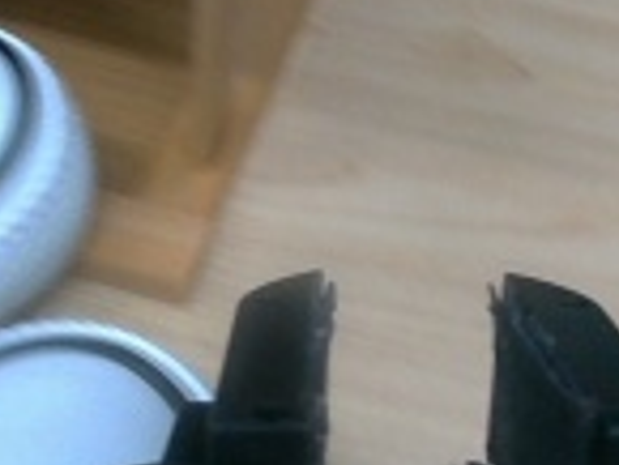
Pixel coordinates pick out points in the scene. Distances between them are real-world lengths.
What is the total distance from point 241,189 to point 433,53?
9.0 cm

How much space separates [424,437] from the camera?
20.6 cm

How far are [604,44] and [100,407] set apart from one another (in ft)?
0.775

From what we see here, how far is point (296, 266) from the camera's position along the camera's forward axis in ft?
0.765

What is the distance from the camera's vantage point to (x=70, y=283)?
218 millimetres

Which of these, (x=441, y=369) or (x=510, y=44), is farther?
(x=510, y=44)

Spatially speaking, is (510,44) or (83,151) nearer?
(83,151)

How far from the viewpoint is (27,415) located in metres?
0.145

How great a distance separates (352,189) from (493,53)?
0.084 metres

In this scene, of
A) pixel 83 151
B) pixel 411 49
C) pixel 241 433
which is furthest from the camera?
pixel 411 49

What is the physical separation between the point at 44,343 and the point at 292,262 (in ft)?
0.294

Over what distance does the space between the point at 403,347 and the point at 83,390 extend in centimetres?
9.3

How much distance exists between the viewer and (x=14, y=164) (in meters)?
0.185

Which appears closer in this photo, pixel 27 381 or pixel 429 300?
pixel 27 381

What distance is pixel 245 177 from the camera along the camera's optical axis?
25.2cm

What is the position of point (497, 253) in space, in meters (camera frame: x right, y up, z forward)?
(0.050, -0.006, 0.245)

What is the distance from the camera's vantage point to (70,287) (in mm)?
218

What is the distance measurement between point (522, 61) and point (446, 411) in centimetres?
14.0

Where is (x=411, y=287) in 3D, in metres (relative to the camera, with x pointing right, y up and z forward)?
(0.026, -0.014, 0.234)

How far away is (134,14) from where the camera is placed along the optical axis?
11.16 inches

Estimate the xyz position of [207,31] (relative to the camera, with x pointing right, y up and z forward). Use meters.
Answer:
(-0.023, 0.045, 0.216)

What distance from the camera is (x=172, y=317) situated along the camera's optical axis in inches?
8.55

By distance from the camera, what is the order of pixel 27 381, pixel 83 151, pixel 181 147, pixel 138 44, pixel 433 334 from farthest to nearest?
pixel 138 44 > pixel 181 147 > pixel 433 334 > pixel 83 151 > pixel 27 381
